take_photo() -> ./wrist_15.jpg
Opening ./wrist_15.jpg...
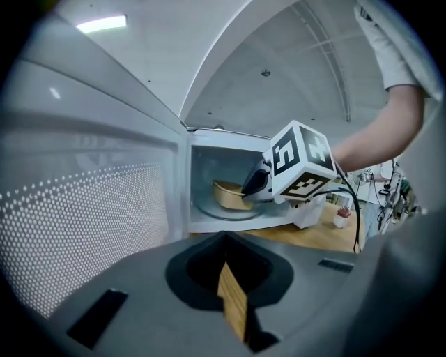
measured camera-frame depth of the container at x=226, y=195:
26.1 cm
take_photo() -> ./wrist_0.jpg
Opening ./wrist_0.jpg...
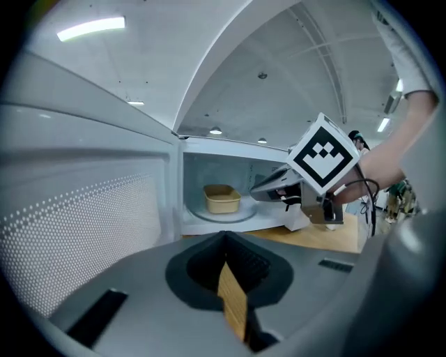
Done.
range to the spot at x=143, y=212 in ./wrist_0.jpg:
10.9 cm
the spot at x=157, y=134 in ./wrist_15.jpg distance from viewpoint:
8.9 cm
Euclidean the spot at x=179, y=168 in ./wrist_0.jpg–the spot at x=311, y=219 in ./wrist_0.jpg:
25.2 cm
